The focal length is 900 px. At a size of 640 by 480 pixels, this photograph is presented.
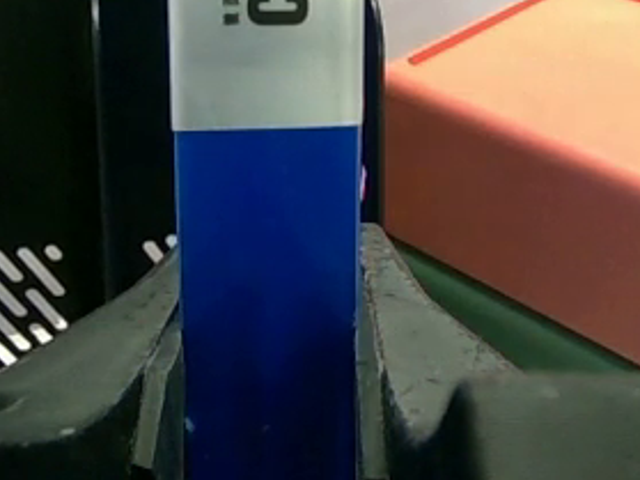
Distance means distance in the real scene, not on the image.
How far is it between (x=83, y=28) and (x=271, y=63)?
0.796ft

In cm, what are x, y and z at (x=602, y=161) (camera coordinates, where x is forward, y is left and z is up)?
(29.9, -9.4, 2.6)

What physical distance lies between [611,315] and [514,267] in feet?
0.125

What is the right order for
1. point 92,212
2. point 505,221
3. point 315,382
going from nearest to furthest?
1. point 315,382
2. point 505,221
3. point 92,212

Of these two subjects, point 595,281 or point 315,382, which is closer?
point 315,382

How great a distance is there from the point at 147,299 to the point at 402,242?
266 mm

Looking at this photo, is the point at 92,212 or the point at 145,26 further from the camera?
the point at 92,212

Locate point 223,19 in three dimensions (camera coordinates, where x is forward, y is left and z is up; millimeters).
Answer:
(84, 9, 21)

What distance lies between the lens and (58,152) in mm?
340

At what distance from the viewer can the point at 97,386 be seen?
0.081m

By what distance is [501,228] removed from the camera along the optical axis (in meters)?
0.331

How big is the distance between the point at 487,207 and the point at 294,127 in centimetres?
25.1

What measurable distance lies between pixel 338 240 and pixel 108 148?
23.4 cm

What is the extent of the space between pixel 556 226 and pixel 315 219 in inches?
9.37

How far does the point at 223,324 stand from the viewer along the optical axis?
96 millimetres

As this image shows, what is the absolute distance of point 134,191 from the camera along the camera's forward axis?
0.323m

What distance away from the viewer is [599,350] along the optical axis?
327 mm

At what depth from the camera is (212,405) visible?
0.250ft

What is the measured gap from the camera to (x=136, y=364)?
88mm

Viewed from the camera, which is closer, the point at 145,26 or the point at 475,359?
the point at 475,359

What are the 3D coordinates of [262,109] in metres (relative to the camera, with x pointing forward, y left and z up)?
(0.088, 0.006, 0.013)

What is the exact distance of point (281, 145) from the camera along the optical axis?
0.089 metres

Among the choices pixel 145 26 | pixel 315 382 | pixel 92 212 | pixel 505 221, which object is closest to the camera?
pixel 315 382
